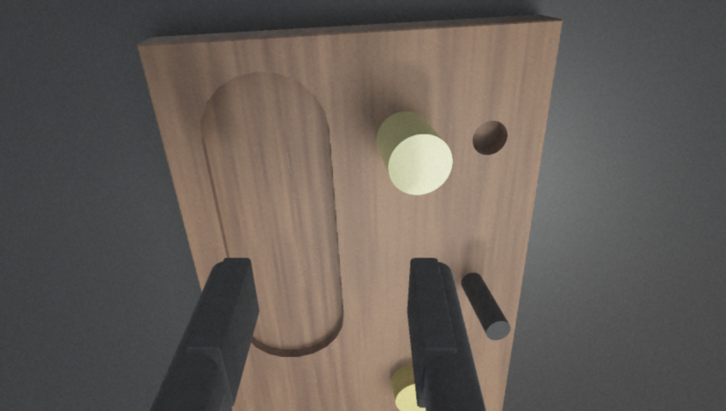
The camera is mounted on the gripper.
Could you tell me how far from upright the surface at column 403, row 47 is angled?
90°
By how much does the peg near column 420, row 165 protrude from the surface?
0.027 metres
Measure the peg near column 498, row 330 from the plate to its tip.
0.033 metres
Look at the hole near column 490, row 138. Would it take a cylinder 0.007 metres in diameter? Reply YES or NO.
YES
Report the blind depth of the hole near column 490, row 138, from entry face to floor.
0.009 metres
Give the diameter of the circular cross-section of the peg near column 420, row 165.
0.022 metres
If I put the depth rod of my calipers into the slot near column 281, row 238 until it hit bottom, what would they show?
0.005 metres
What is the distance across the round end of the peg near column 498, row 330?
0.010 metres
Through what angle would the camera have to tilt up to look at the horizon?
61°
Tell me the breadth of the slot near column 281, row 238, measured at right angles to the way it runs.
0.048 metres
